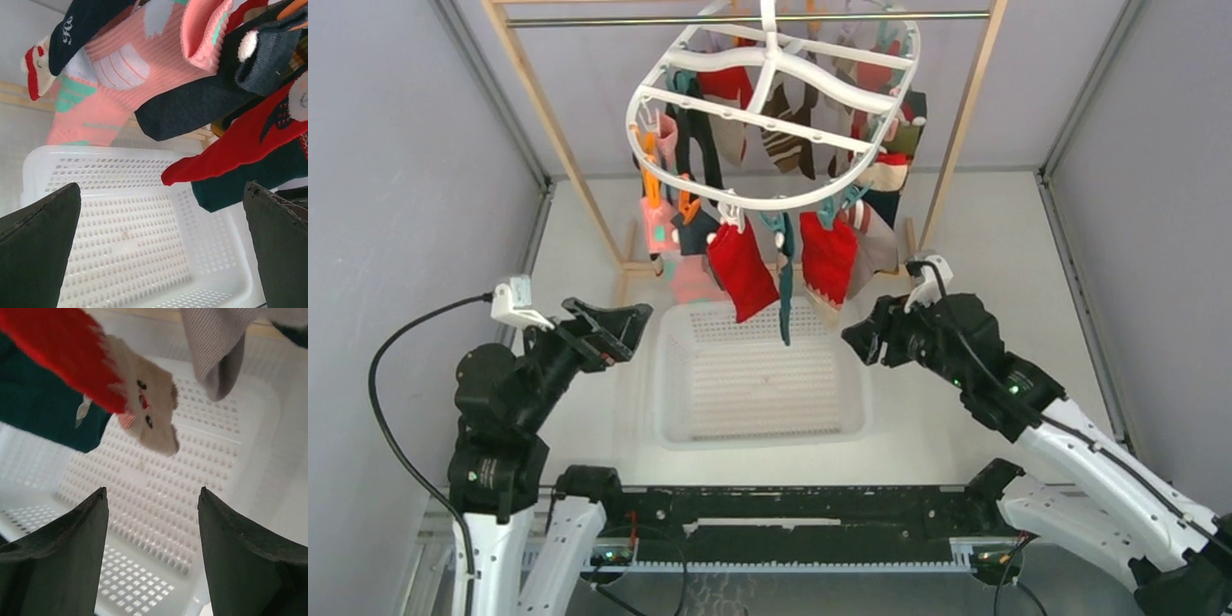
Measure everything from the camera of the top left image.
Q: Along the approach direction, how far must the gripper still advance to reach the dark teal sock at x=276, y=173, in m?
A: 0.092 m
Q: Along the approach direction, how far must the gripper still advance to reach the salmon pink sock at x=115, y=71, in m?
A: 0.141 m
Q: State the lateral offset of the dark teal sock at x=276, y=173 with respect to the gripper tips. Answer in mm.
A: right: 123 mm
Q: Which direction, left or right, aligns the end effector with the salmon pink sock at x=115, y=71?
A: left
